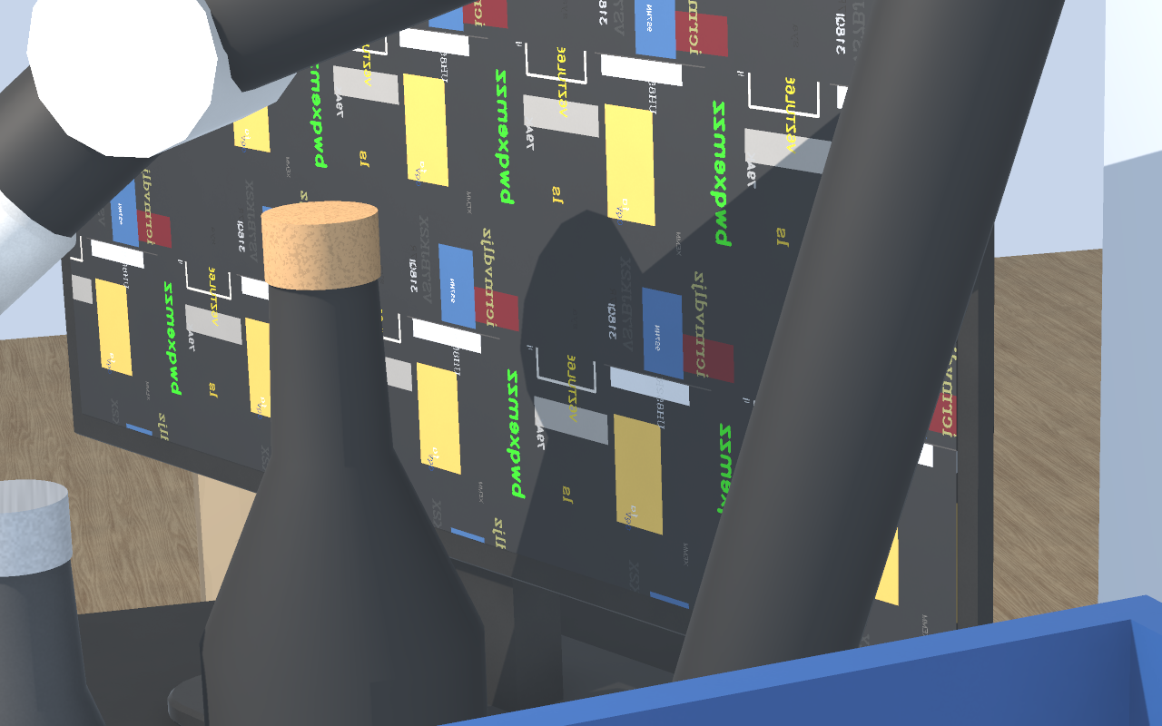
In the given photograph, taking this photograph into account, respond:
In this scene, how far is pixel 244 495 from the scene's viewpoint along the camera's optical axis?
2280mm

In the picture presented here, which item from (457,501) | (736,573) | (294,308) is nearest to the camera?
(294,308)

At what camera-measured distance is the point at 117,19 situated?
0.946 meters

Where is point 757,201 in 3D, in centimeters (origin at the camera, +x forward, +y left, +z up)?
(104.7, -6.2, 5.6)

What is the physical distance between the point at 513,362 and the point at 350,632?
408mm

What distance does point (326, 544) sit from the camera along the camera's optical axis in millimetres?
767

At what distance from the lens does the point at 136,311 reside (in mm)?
1362

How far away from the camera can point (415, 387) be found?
121.5 centimetres

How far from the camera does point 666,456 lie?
1108mm

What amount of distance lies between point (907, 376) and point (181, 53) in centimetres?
25.9

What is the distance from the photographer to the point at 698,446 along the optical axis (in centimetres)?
109.4

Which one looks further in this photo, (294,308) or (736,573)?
(736,573)

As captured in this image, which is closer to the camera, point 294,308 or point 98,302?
point 294,308

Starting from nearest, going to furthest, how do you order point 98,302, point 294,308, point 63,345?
point 294,308, point 98,302, point 63,345

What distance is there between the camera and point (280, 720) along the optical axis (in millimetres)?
767

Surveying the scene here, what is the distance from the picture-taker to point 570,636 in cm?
134.3

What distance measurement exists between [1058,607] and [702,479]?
2.566 meters

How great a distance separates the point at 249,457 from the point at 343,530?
554 millimetres

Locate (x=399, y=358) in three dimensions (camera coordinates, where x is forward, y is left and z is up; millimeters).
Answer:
(1220, 74, 2)

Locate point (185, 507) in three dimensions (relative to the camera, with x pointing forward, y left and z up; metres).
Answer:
(4.104, 0.543, -0.199)

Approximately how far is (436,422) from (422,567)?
0.433 metres

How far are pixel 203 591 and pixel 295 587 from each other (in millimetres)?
1559
